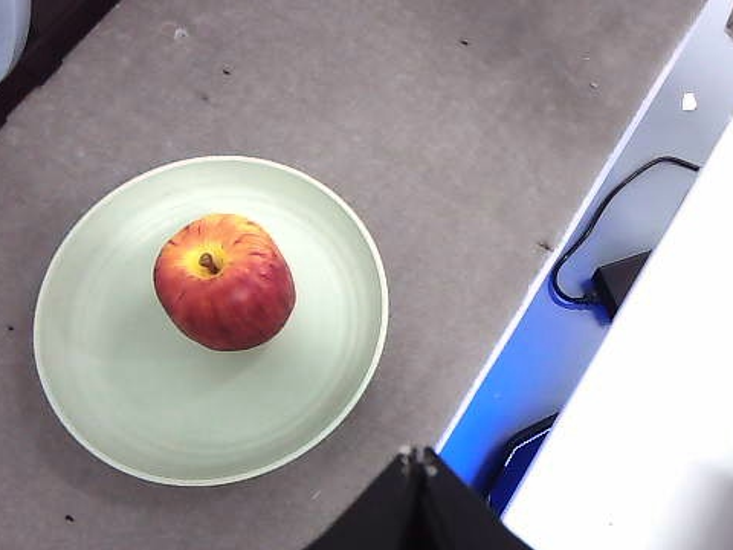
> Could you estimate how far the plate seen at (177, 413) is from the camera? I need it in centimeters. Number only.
40.4
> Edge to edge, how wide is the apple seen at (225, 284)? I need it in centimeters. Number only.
6.6
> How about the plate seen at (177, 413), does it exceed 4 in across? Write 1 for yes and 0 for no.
1
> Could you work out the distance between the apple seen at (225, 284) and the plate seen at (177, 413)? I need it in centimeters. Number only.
9.5
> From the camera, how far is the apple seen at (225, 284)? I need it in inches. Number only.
14.0
